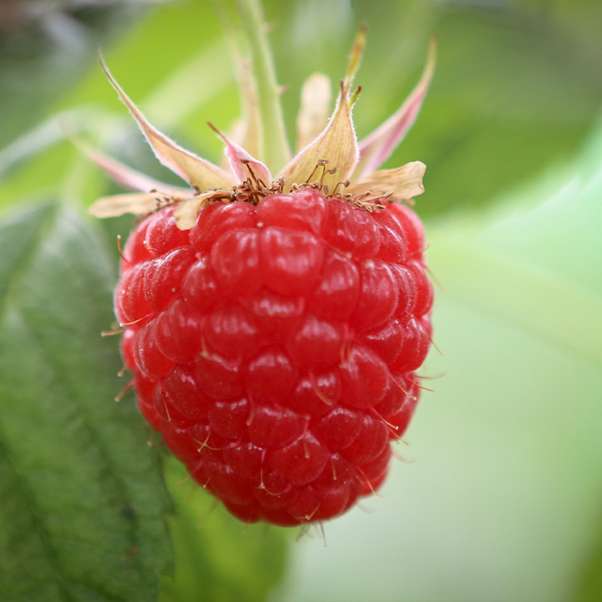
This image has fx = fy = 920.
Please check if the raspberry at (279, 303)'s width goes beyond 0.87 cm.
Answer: Yes
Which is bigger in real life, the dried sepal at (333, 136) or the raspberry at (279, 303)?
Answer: Probably the raspberry.
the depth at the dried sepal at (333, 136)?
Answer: Looks like 5.8 cm.
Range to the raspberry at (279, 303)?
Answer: Depth: 5.3 cm.
